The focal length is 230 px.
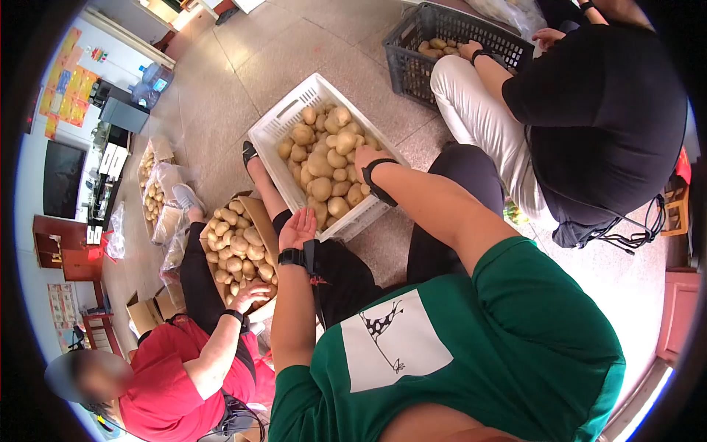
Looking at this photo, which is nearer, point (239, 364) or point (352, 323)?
point (352, 323)

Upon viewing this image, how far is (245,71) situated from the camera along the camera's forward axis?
1.181m

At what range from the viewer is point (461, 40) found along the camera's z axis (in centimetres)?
67.1

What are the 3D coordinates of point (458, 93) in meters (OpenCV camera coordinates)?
(0.229, -0.289, 0.448)

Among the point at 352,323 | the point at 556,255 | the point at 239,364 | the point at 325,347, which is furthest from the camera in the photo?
the point at 556,255

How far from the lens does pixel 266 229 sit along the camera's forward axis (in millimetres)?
717

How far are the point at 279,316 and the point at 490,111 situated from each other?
0.613 metres

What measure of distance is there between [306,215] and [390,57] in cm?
59.8

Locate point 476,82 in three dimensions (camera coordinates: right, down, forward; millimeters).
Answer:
(267, -307, 409)

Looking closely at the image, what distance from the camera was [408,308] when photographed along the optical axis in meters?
0.272

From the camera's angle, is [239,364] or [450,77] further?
[239,364]

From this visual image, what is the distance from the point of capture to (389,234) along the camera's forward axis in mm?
815

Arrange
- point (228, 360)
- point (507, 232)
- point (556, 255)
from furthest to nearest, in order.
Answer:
1. point (556, 255)
2. point (228, 360)
3. point (507, 232)

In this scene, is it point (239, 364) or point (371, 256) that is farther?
point (371, 256)

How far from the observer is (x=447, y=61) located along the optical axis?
44.2 centimetres

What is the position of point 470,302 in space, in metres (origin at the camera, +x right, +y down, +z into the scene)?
(0.125, 0.100, 0.225)

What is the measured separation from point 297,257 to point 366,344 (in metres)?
0.257

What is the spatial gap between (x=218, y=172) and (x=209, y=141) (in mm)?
292

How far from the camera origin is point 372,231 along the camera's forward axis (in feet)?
2.717

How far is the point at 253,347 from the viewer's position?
67.9 cm

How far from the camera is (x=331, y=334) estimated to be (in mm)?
300

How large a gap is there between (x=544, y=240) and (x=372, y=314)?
2.627 ft

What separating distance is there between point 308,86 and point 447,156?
57.6cm
